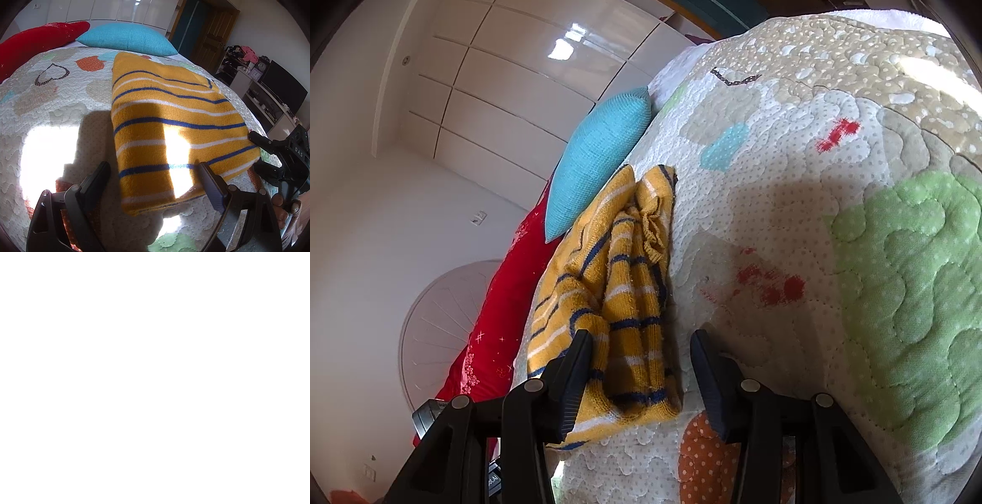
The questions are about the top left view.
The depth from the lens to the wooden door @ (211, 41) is 1889 mm.
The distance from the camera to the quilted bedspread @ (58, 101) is 145 mm.
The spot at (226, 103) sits 156 mm from the camera.
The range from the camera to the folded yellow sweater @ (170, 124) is 105 mm.
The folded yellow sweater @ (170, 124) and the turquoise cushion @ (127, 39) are 448 mm apart.
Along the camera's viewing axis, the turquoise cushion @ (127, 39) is 360 mm out.
